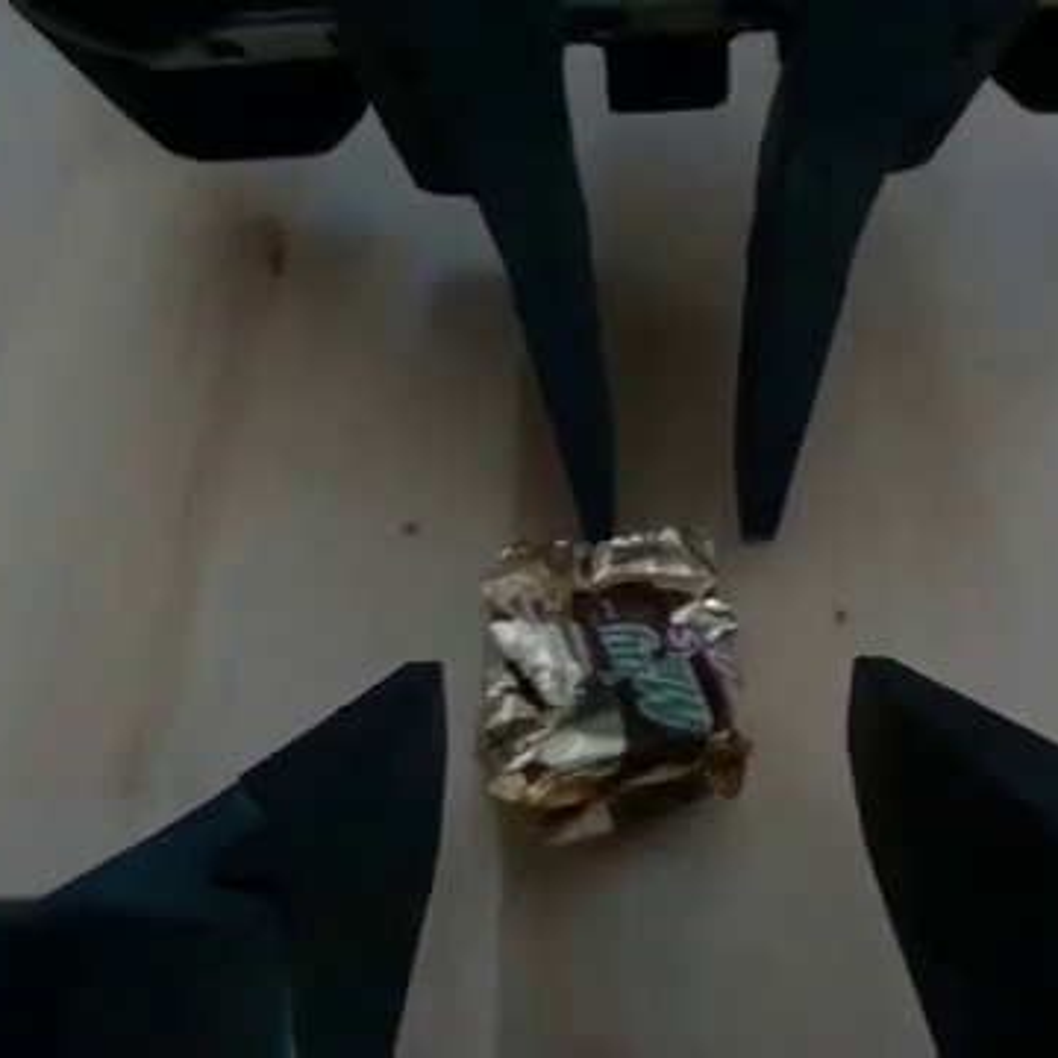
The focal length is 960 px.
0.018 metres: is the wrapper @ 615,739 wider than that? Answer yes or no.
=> yes
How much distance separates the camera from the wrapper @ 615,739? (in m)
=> 0.109
